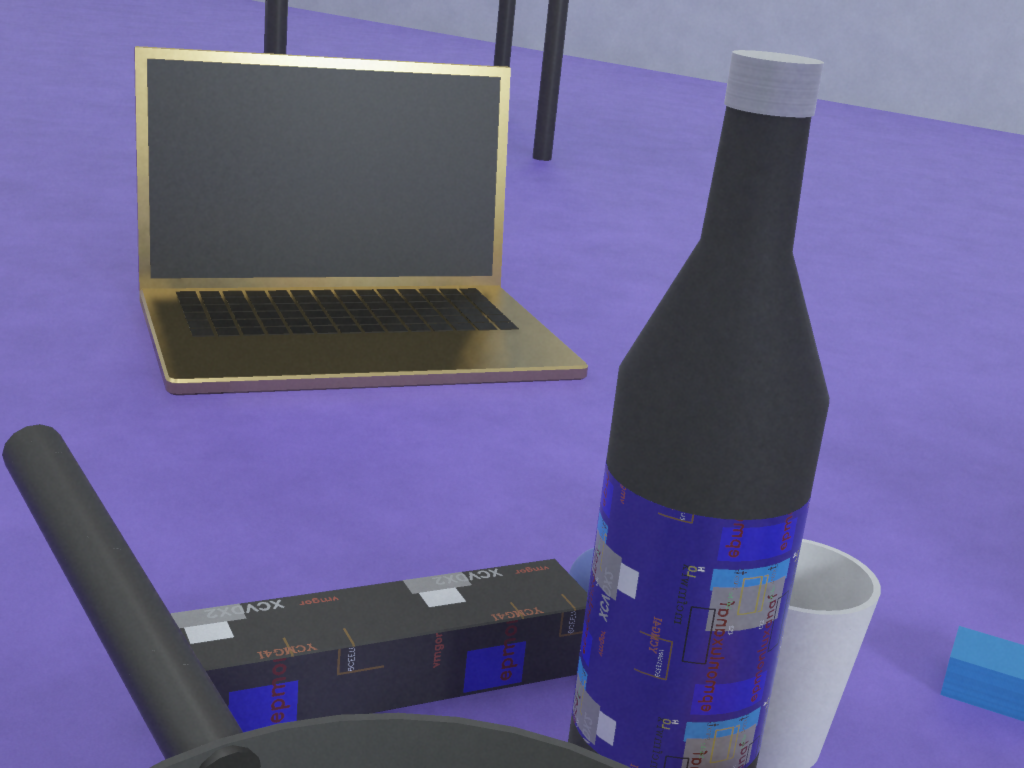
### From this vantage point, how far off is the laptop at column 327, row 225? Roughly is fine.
It's 1096 mm away.

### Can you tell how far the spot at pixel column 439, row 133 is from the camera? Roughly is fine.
About 1113 mm.

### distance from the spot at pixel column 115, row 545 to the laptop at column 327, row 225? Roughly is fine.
About 706 mm, straight-line.

